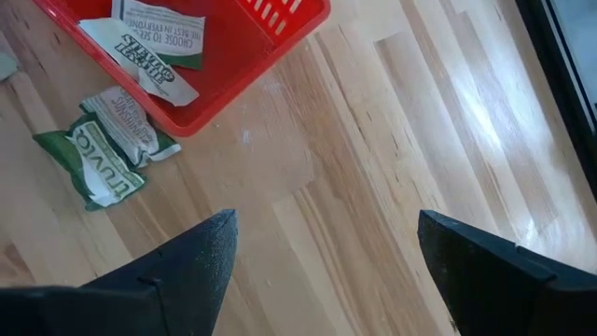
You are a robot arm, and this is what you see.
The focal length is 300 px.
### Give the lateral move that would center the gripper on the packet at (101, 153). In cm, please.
left: 12.5 centimeters

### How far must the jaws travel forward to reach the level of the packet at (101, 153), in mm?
65 millimeters

